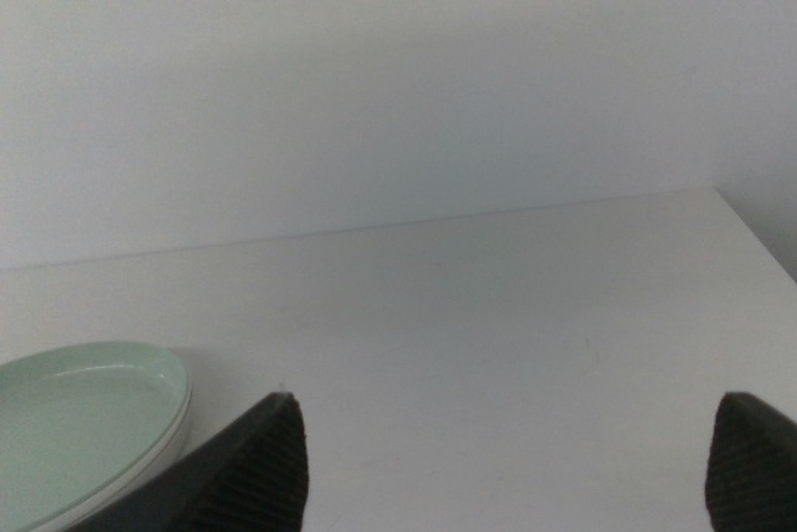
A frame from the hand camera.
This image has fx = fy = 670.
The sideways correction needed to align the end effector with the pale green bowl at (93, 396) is 25.8 cm left.
